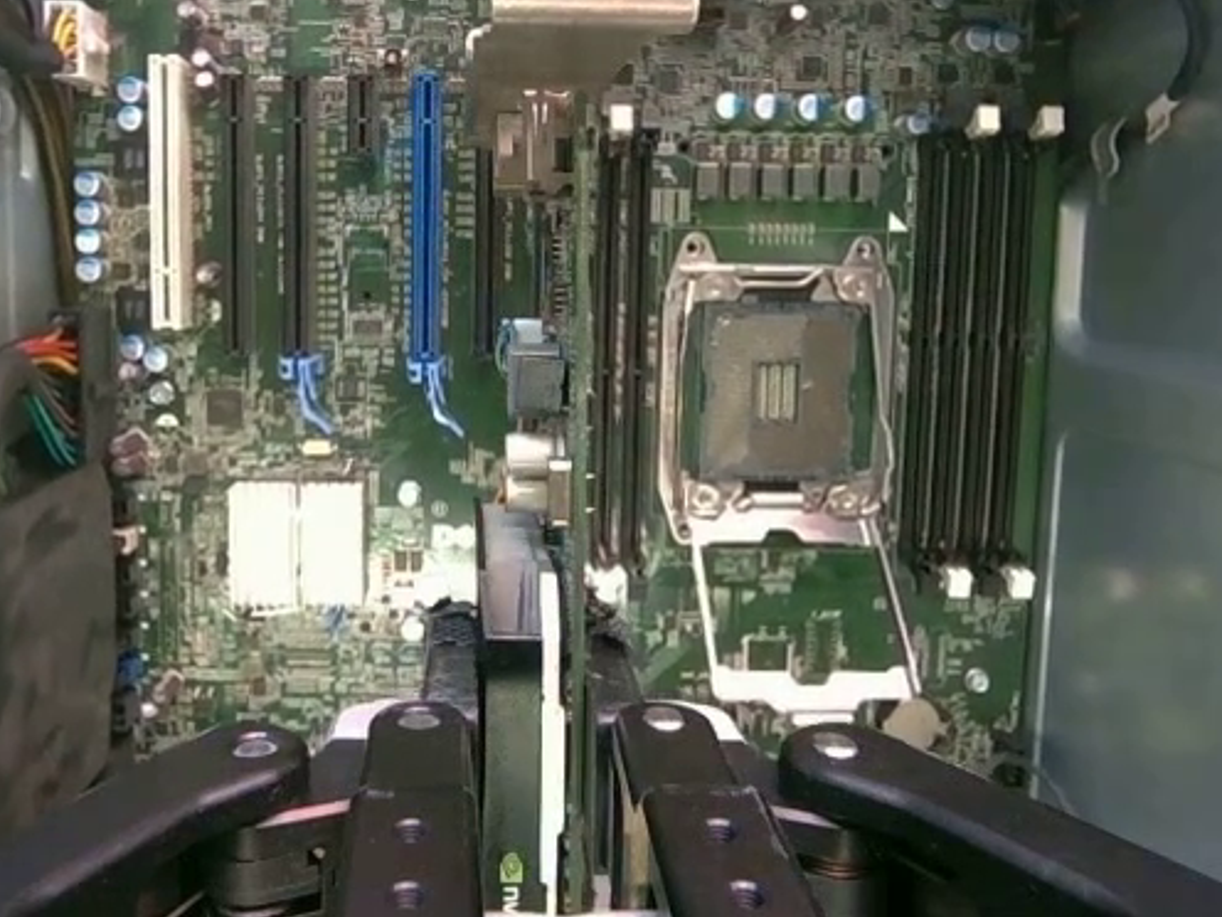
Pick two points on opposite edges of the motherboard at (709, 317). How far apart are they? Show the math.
True size ≈ 30.3 cm
Edges: (116, 303), (1042, 326)
Size in pixels = √((1042 − 116)² + (326 − 303)²) = 926 px
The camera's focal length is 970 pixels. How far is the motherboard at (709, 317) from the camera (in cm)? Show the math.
Distance from the camera = focal length × true size ÷ size in pixels = 970 × 30.3 ÷ 926 = 31.7 cm
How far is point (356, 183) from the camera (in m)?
0.315
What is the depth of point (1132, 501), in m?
0.281
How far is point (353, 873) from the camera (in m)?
0.076
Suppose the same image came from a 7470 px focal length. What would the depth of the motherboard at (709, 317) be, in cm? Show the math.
Distance from the camera = focal length × true size ÷ size in pixels = 7470 × 30.3 ÷ 926 = 244.4 cm
